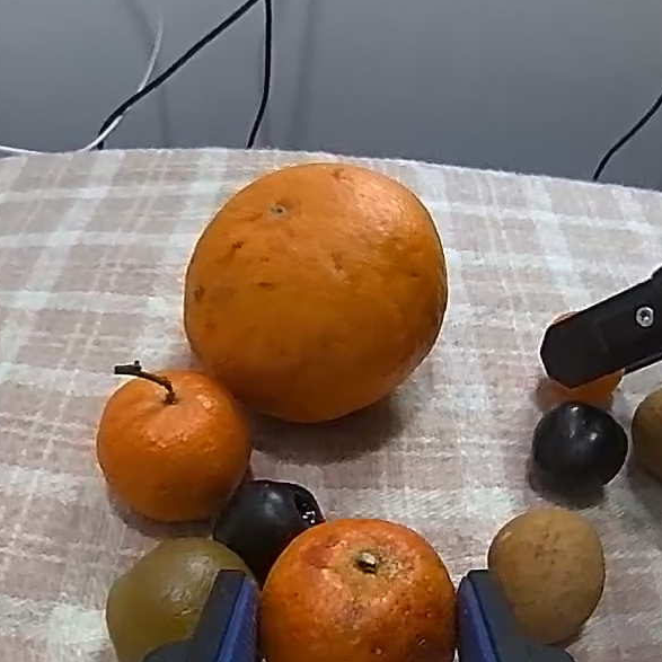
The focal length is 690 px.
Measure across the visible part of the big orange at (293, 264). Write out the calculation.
True span ≈ 6.6 cm
Opposite edges: (229, 200), (406, 377)
Apparent span = √((406 - 229)² + (377 - 200)²) = 250 px
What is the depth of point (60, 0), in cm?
36.4
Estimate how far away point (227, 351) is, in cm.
16.8
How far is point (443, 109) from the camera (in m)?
0.44
